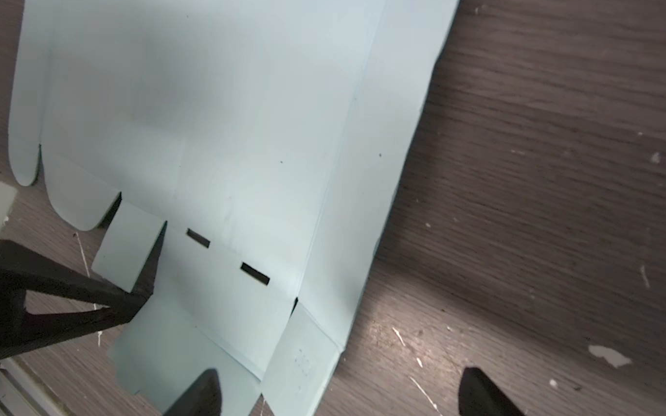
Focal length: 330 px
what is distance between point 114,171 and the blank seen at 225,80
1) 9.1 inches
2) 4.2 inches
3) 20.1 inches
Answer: 2) 4.2 inches
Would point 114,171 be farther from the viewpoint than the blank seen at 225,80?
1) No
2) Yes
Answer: 2) Yes
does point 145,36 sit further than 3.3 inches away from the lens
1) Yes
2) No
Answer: 1) Yes
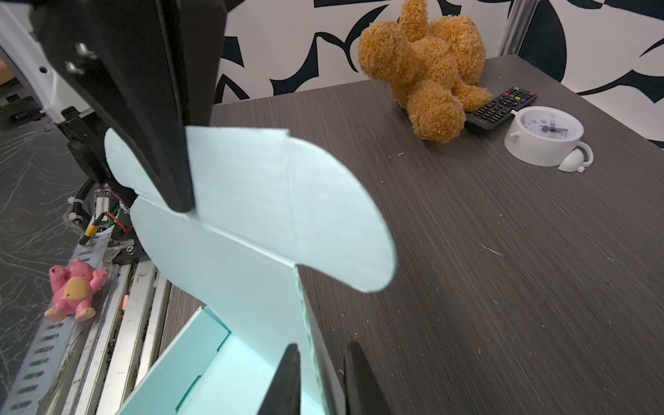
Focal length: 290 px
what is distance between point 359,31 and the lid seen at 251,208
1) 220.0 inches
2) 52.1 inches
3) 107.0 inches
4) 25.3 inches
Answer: 4) 25.3 inches
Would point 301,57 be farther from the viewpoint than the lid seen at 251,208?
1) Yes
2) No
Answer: 1) Yes
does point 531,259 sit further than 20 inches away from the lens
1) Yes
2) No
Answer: 2) No
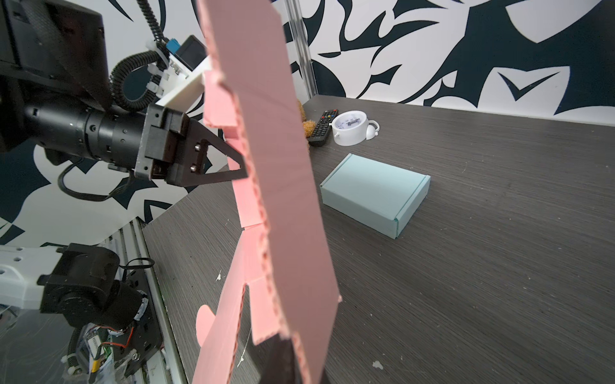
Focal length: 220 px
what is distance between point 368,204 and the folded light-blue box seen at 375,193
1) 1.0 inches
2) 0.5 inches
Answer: 1) 1.0 inches
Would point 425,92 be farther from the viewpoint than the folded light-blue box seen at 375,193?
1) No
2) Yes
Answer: 2) Yes
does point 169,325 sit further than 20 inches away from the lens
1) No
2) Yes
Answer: 1) No
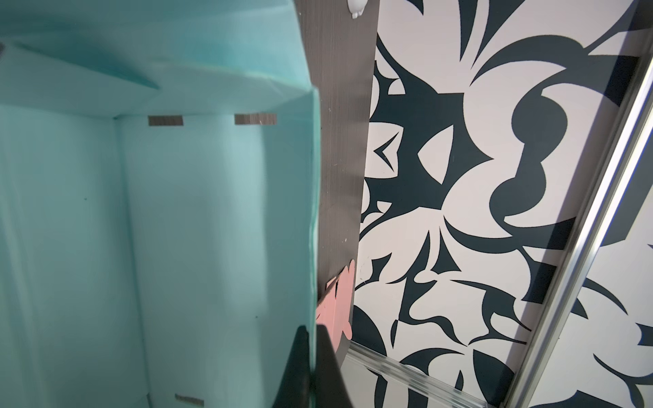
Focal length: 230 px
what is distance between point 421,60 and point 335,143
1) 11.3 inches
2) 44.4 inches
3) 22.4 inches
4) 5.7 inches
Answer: 1) 11.3 inches
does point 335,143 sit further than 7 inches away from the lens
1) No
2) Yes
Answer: 2) Yes
